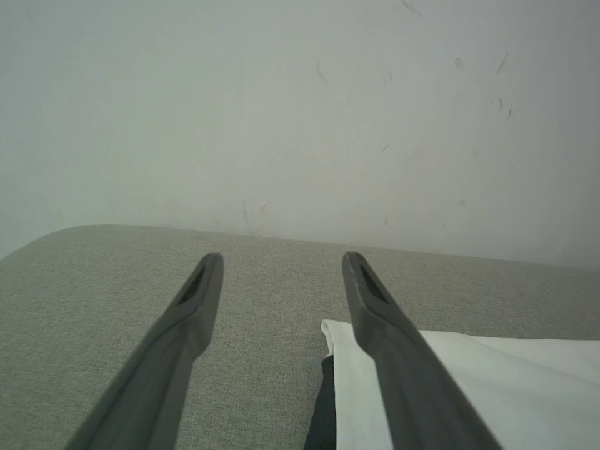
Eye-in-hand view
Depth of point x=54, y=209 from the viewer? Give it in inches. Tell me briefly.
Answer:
The distance from the camera to point x=54, y=209 is 24.1 inches.
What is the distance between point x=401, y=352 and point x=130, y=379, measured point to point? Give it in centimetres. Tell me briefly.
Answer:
From point x=401, y=352 to point x=130, y=379 it is 5.5 centimetres.
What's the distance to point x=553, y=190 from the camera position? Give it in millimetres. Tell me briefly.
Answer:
The camera sees point x=553, y=190 at a depth of 517 millimetres.
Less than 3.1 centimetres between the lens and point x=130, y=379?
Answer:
Nope.
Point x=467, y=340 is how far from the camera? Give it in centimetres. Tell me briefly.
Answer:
The range from the camera to point x=467, y=340 is 26.5 centimetres.
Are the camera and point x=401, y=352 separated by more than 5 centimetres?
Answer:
Yep.
